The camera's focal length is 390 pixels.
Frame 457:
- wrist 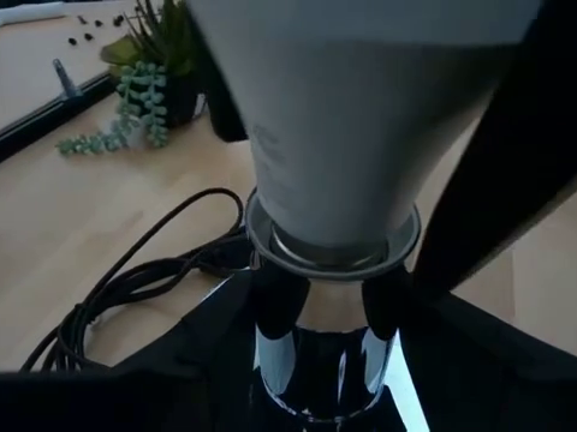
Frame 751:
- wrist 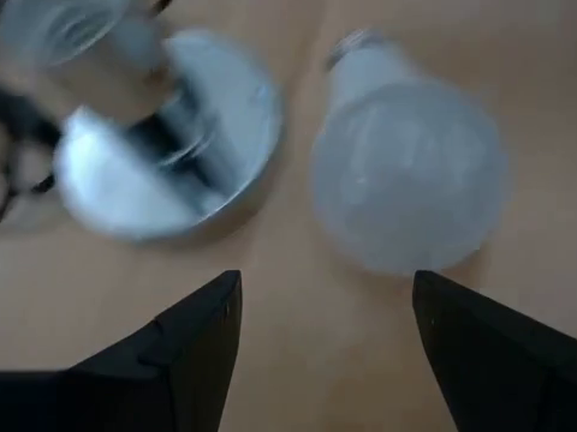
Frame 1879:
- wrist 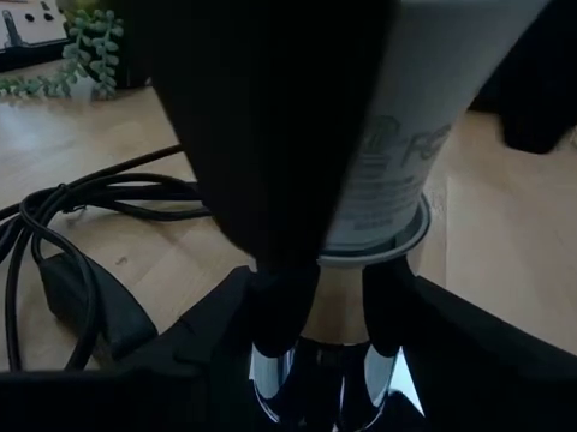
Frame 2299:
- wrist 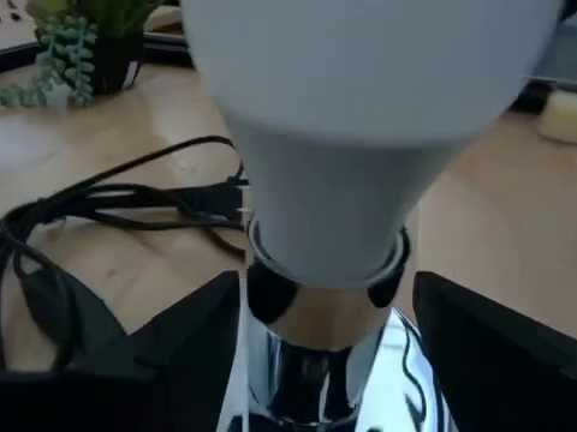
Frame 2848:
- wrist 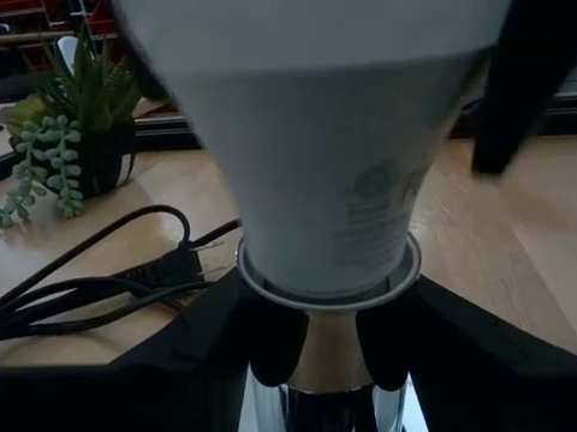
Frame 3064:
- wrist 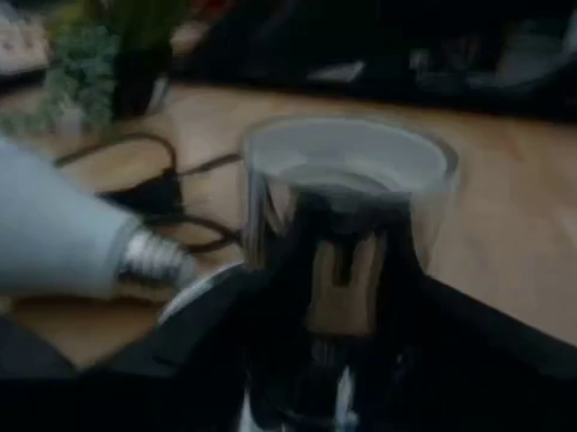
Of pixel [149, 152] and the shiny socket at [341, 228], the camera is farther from pixel [149, 152].
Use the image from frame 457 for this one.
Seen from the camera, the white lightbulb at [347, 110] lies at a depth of 5.2 cm.
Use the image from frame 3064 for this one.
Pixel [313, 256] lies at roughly 8.5 cm from the camera.
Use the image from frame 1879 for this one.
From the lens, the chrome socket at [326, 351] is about 9.1 cm away.
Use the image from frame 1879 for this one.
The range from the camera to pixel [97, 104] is 36.1 cm.
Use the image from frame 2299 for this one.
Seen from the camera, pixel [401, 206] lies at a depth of 6.8 cm.
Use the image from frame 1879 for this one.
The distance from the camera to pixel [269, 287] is 8.2 cm.
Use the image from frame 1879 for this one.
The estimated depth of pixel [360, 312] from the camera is 8.5 cm.
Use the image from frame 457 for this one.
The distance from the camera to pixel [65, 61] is 64.3 cm.
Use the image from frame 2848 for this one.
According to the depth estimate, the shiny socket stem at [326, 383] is 8.5 cm from the camera.
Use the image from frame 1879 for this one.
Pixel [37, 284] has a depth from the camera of 16.8 cm.
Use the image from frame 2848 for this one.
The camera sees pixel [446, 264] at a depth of 20.0 cm.
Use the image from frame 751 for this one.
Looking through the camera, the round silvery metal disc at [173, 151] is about 15.6 cm away.
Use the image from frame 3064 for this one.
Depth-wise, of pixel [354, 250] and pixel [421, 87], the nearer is pixel [354, 250].
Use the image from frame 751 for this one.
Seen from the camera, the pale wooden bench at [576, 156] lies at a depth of 14.6 cm.
